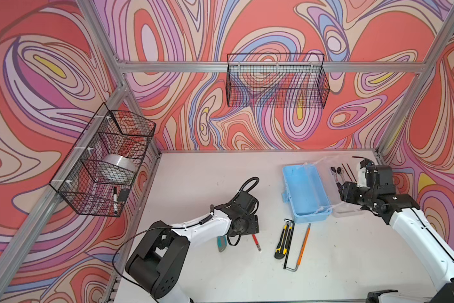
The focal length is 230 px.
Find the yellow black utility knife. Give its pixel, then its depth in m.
(282, 249), 0.887 m
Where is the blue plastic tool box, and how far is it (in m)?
(307, 200), 1.041 m
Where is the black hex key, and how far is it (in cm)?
(292, 230), 94.7 cm
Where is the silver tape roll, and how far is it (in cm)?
(113, 161), 74.9 cm
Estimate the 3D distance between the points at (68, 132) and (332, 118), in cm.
103.9
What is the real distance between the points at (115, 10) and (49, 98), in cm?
38.6
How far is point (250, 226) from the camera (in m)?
0.828
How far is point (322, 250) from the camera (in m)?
0.904
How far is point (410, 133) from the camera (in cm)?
105.9
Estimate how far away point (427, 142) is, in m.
0.934
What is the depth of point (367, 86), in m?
1.022
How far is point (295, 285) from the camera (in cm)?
82.9
